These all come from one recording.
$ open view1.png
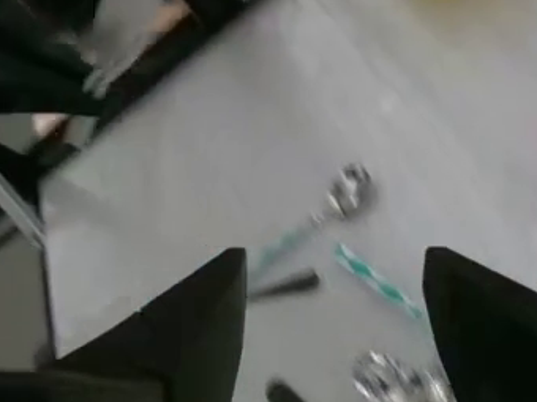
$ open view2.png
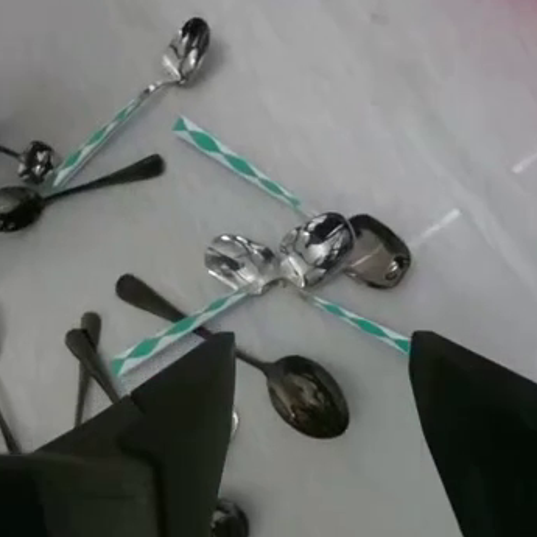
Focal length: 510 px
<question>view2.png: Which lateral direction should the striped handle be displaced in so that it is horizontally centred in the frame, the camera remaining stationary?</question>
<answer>right</answer>
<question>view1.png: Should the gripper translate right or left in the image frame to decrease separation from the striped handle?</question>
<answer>right</answer>
